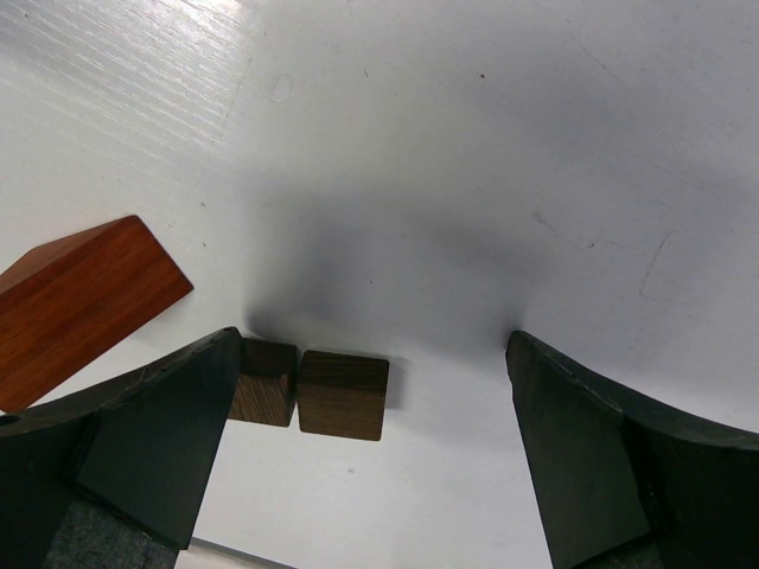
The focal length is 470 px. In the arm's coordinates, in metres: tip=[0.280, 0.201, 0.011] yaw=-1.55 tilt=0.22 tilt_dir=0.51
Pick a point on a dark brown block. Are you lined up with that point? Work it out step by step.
Dark brown block: at (340, 388)
Going straight down, the gripper lands at: (374, 330)
Gap right in the image ≈ -0.009 m
Gap up in the image ≈ -0.015 m
Image right, in the arm's axes = (cos(yaw), sin(yaw)) = (cos(-1.55), sin(-1.55)) = (0.021, -1.000)
Image up, in the arm's axes = (-sin(yaw), cos(yaw)) = (1.000, 0.021)
Move = gap right · image right + gap up · image up = -0.009 · (0.021, -1.000) + (-0.015) · (1.000, 0.021) = (-0.015, 0.009) m
Target = tip + move = (0.280, 0.201) + (-0.015, 0.009) = (0.265, 0.210) m
Distance to move = √((-0.015)² + 0.009²) = 0.017 m
Lined up (within 0.02 m)? 0.017 < 0.02, so yes
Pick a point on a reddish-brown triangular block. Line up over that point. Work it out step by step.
Reddish-brown triangular block: at (88, 287)
Going straight down, the gripper lands at: (374, 330)
Gap right in the image ≈ -0.077 m
Gap up in the image ≈ 0.027 m
Image right, in the arm's axes = (cos(yaw), sin(yaw)) = (cos(-1.55), sin(-1.55)) = (0.021, -1.000)
Image up, in the arm's axes = (-sin(yaw), cos(yaw)) = (1.000, 0.021)
Move = gap right · image right + gap up · image up = -0.077 · (0.021, -1.000) + 0.027 · (1.000, 0.021) = (0.025, 0.078) m
Target = tip + move = (0.280, 0.201) + (0.025, 0.078) = (0.305, 0.279) m
Distance to move = √(0.025² + 0.078²) = 0.082 m
Already lined up (within 0.02 m)? 0.082 ≥ 0.02, so no
